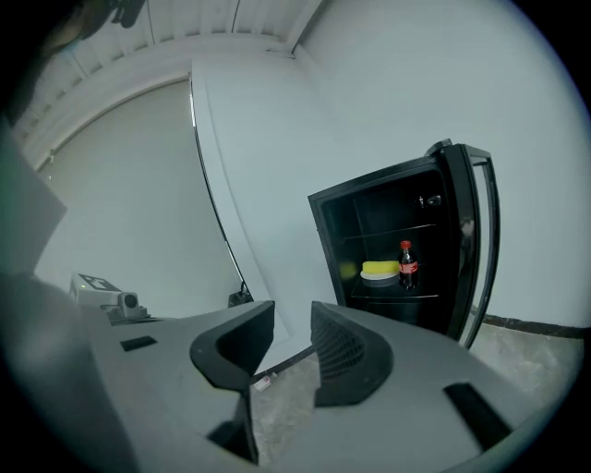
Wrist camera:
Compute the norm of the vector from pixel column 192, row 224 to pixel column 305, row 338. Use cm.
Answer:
Around 111.9 centimetres, point to point.
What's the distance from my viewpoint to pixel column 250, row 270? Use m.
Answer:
Its depth is about 0.736 metres.
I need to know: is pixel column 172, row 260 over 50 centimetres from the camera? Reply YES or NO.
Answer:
YES
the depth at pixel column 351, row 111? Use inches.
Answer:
Close to 31.7 inches.
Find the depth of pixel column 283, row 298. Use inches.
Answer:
Pixel column 283, row 298 sits about 31.9 inches away.
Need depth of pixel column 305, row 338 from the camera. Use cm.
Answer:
The depth is 87.7 centimetres.
